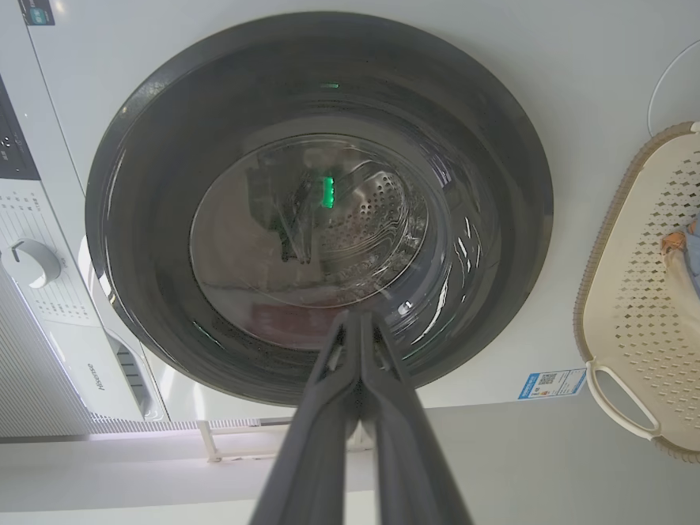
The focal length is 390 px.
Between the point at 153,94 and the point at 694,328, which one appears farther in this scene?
the point at 694,328

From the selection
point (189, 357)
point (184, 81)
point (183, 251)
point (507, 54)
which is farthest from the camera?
point (189, 357)

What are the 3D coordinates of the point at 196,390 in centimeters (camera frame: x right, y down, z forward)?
(-22.6, 18.8, 55.4)

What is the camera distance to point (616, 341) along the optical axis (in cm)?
48.6

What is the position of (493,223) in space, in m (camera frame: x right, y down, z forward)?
(0.151, -0.041, 0.415)

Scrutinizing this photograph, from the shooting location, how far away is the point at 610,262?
47.1cm

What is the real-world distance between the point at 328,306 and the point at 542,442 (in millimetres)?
603

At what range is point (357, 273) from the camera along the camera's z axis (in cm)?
52.4

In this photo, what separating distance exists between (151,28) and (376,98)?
0.644 ft

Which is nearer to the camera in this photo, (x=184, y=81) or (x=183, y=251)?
(x=184, y=81)

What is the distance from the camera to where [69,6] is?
0.316 m

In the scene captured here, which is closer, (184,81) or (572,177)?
(184,81)

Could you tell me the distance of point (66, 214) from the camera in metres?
0.407

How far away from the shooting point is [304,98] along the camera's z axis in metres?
0.339

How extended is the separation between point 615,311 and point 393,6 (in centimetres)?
44.2

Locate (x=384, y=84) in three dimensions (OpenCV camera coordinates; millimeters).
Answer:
(28, -148, 332)

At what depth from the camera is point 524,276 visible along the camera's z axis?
0.448 metres

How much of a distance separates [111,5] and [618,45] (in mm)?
448

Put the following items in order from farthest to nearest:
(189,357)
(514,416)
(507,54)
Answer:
1. (514,416)
2. (189,357)
3. (507,54)

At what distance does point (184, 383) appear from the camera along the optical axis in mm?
547

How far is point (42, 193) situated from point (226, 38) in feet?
0.859

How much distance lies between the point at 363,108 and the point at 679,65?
322 millimetres

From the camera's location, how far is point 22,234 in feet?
1.371
